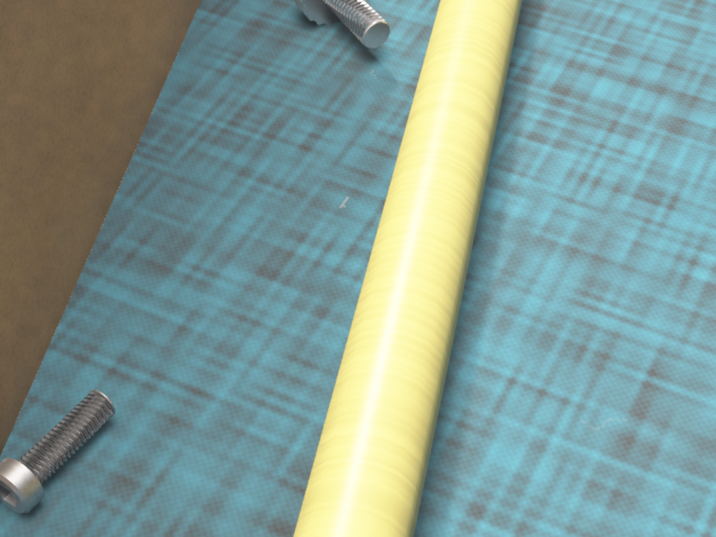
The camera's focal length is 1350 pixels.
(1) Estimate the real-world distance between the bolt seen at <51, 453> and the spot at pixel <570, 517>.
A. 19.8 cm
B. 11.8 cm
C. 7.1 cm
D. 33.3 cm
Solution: B
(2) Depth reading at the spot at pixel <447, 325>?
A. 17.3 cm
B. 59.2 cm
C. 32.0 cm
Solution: C
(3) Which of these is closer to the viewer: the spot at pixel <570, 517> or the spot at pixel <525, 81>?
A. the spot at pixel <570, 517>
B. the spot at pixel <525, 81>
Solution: A
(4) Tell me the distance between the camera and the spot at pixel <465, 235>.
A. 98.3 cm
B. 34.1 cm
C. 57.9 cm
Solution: B
